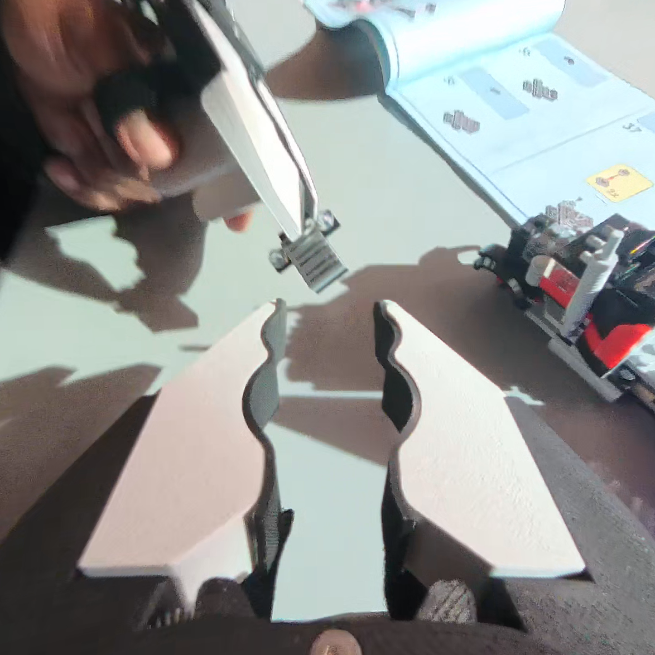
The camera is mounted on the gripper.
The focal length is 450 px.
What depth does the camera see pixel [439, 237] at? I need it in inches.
9.0 inches
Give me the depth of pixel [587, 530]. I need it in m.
0.067 meters
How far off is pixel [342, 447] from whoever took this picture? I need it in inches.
6.9 inches
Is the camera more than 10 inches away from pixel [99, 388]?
No
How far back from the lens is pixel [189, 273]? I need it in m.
0.235 meters
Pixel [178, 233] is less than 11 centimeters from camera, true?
No
